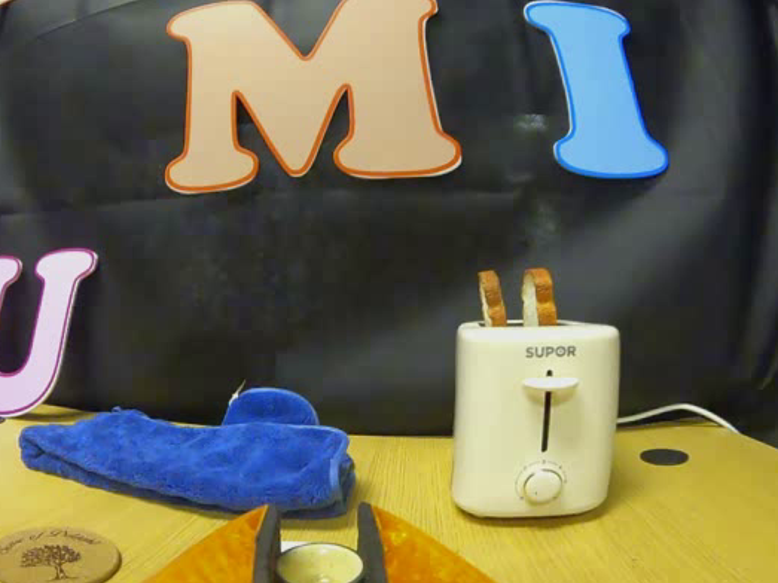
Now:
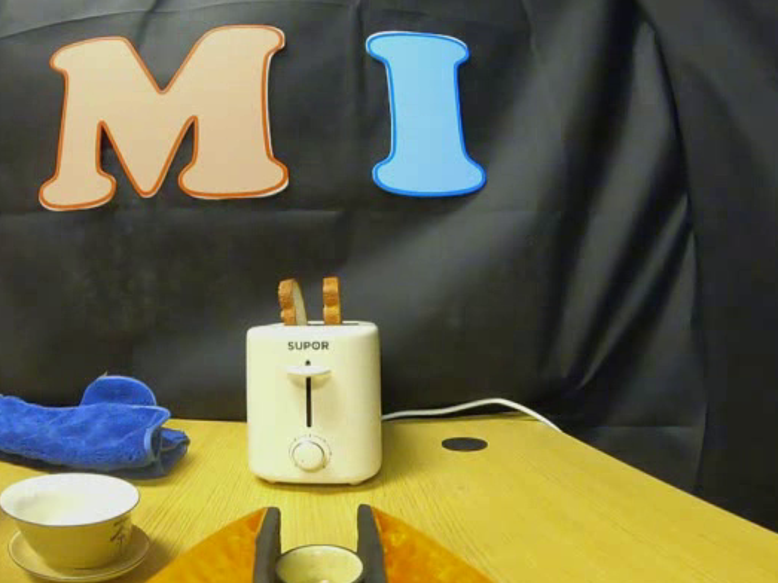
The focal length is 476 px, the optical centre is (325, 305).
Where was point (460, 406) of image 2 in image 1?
[647, 413]
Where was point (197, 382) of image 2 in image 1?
[355, 390]
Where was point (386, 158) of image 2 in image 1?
[565, 135]
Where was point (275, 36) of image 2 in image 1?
[426, 0]
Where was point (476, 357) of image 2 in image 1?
[672, 357]
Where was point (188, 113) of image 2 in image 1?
[339, 81]
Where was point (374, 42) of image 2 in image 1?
[531, 10]
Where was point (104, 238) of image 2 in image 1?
[244, 225]
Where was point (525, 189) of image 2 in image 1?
[710, 171]
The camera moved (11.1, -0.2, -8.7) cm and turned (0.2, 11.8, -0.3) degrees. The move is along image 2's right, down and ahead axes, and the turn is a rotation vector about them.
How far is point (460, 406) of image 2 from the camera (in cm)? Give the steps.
In image 1: (647, 413)
Lens distortion: too large to triangulate
Depth: about 68.6 cm
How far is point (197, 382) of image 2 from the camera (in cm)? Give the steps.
In image 1: (355, 390)
Lens distortion: too large to triangulate
Depth: about 72.4 cm
